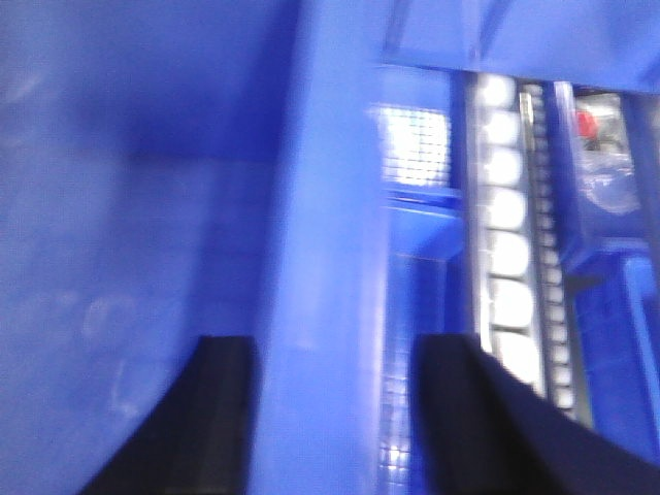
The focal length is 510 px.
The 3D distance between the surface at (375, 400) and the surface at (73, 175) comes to 24.6 cm.
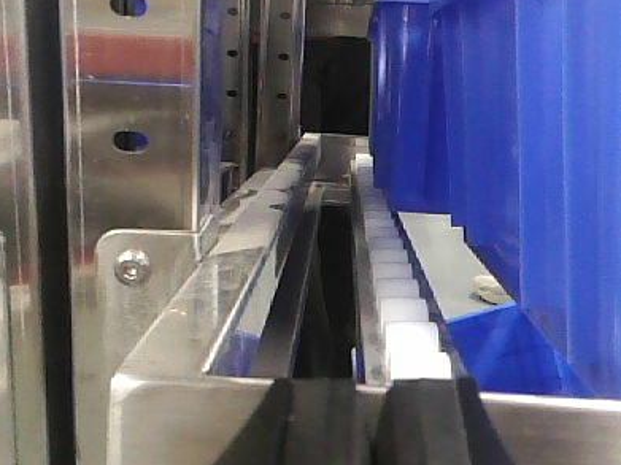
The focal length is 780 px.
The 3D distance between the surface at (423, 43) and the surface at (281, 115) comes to 32.5 cm.
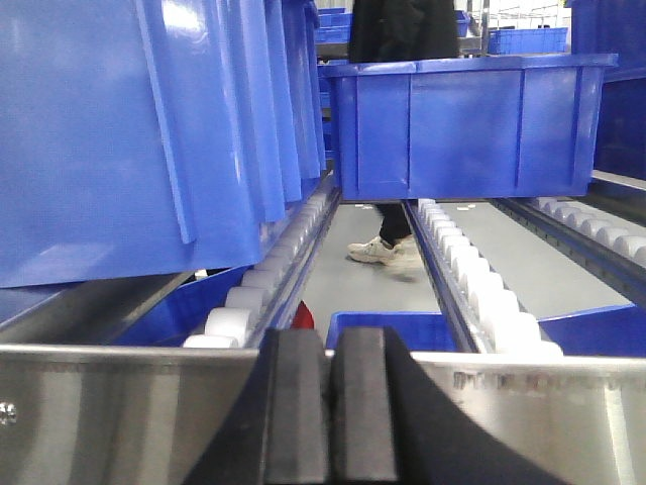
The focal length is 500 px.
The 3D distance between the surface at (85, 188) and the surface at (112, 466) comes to 13.5 cm.
